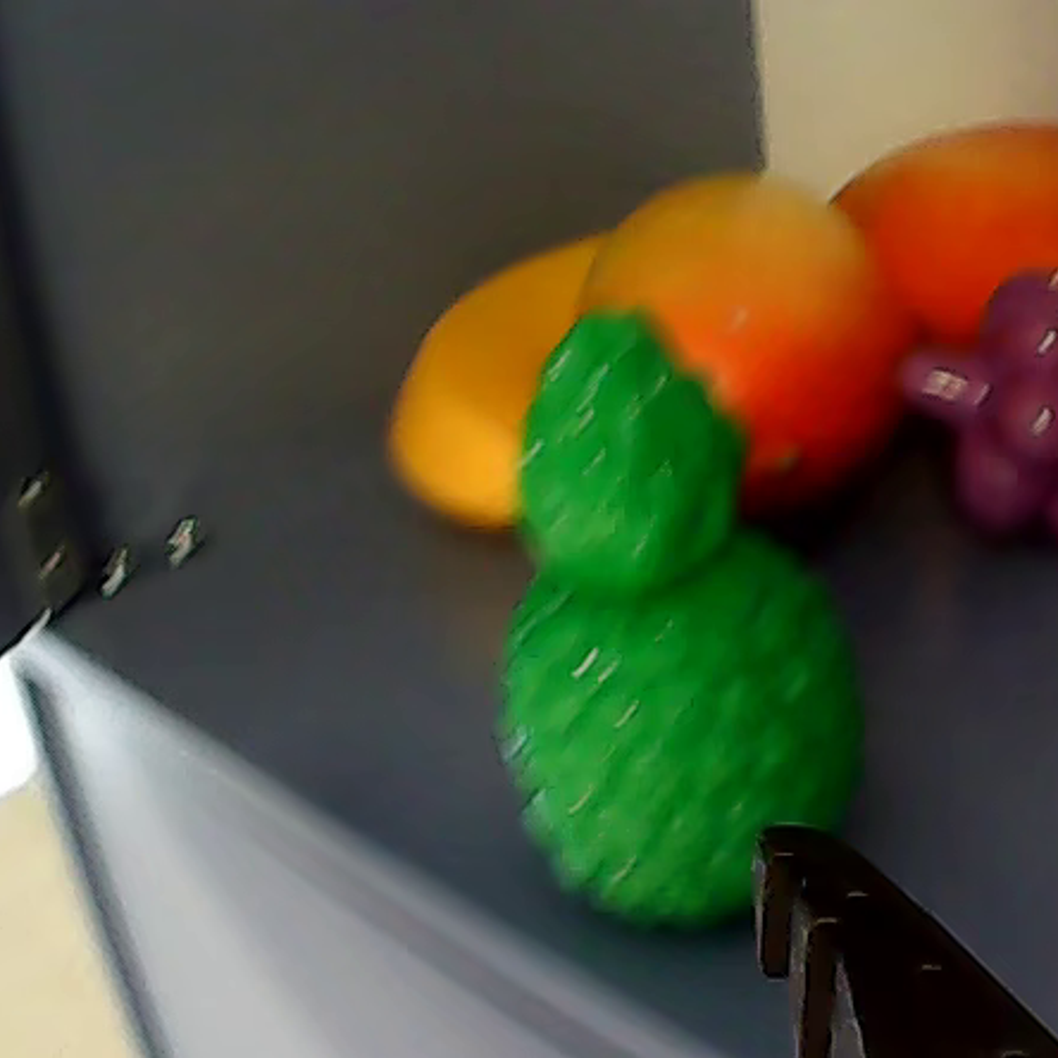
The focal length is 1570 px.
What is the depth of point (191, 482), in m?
0.332
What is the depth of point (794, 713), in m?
0.178
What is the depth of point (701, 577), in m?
0.181
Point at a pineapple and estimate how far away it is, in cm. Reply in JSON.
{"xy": [680, 685], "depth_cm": 17.6}
